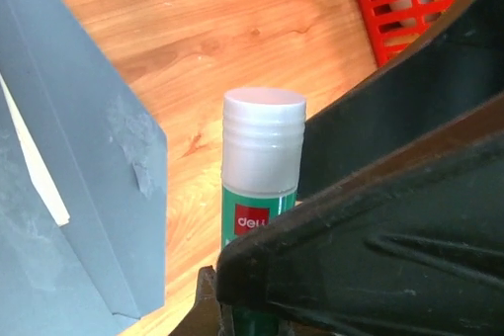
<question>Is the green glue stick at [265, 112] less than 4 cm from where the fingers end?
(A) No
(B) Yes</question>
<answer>A</answer>
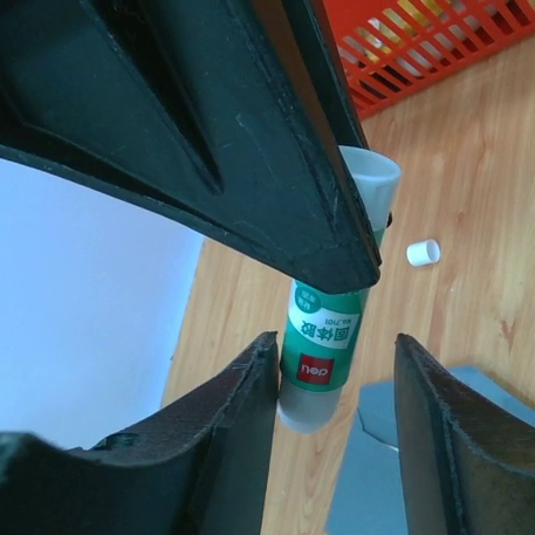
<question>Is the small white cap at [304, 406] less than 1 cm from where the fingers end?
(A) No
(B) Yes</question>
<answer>A</answer>
